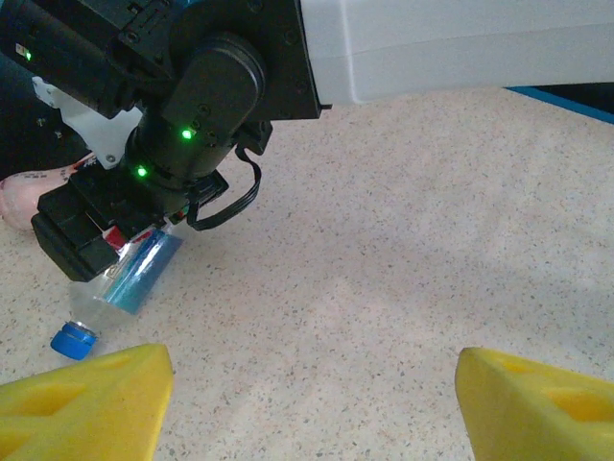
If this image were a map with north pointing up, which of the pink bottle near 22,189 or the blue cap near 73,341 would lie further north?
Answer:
The pink bottle.
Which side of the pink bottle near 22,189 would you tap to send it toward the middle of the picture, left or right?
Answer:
Left.
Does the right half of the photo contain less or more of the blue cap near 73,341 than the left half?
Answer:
Less.
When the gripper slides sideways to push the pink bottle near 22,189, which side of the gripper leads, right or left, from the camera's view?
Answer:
Left.
